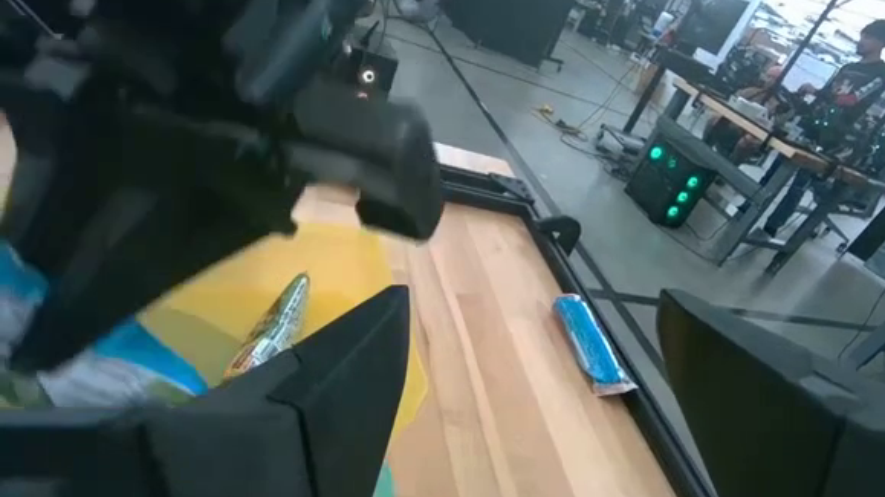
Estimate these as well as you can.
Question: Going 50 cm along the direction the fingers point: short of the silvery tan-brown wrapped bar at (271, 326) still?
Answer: no

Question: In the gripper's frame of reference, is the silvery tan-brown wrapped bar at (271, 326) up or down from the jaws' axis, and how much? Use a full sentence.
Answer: The gripper's vertical error to the silvery tan-brown wrapped bar at (271, 326), expressed in its own frame, is 12.9 cm down.

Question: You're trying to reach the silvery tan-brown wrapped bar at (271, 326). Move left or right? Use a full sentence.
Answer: In this image, the silvery tan-brown wrapped bar at (271, 326) sits on the gripper's left.

